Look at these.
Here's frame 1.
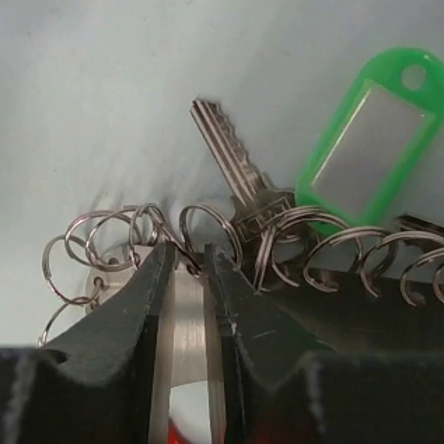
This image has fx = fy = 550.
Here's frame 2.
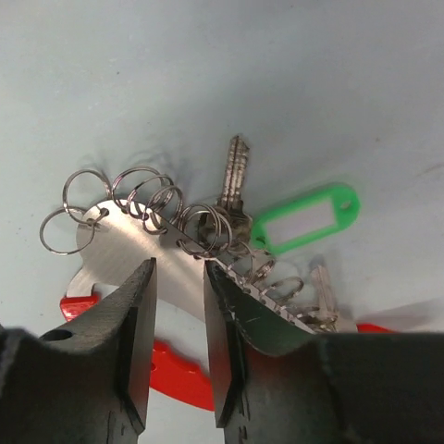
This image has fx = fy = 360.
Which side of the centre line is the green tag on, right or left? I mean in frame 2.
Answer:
Right.
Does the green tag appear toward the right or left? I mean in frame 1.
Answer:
Right.
